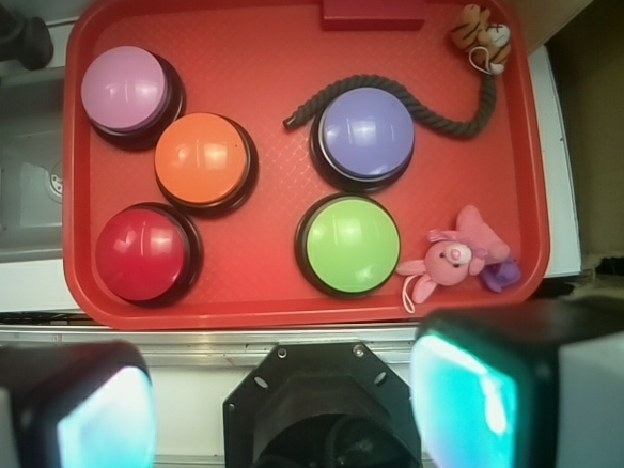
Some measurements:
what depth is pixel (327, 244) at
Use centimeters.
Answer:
Its depth is about 27.2 centimeters.
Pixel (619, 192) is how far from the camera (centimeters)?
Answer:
That's 29.2 centimeters.
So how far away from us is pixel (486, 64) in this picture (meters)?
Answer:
0.306 meters from the camera.
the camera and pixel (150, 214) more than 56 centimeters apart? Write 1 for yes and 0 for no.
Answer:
0
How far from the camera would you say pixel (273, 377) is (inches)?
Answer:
Maybe 10.4 inches.
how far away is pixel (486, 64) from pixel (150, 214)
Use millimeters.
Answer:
Roughly 310 millimeters.
